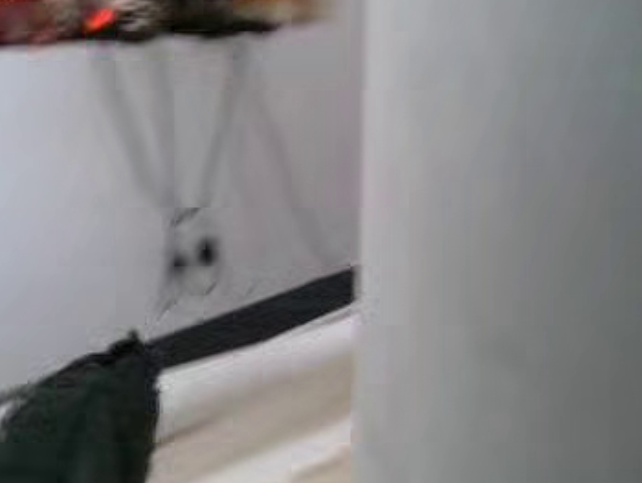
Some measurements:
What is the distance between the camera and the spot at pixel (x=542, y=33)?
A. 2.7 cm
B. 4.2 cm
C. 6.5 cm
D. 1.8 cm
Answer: B
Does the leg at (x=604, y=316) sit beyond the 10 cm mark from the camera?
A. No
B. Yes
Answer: A
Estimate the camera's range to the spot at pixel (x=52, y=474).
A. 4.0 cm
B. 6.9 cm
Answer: B
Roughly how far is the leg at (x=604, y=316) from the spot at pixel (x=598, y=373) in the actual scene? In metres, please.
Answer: 0.004 m
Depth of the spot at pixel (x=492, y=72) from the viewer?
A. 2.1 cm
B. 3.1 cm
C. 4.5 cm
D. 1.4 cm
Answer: C
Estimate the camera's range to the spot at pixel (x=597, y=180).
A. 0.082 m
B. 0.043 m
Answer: B
